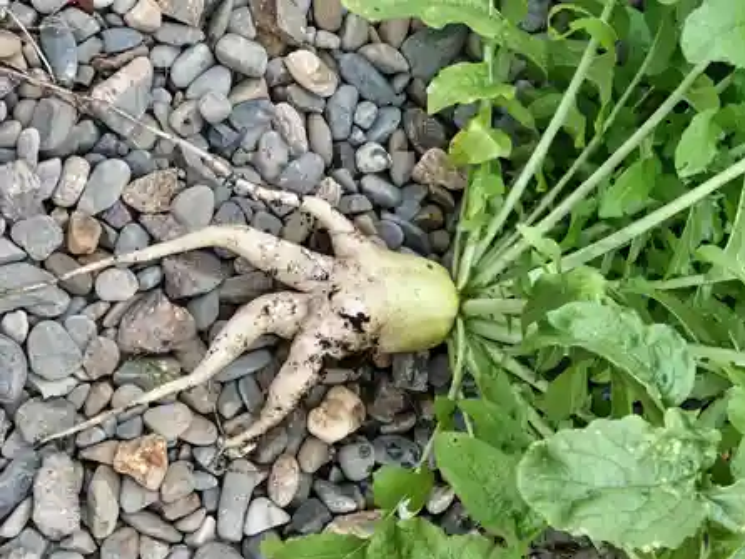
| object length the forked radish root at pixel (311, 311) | 0.9ft |
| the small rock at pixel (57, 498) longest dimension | 0.2ft |
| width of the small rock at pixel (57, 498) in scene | 0.1ft |
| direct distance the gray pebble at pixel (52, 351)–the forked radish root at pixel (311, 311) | 0.5ft |
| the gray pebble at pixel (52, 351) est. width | 0.1ft |
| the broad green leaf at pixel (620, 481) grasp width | 0.2ft |
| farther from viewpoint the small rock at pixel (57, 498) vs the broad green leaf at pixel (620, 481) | The small rock |
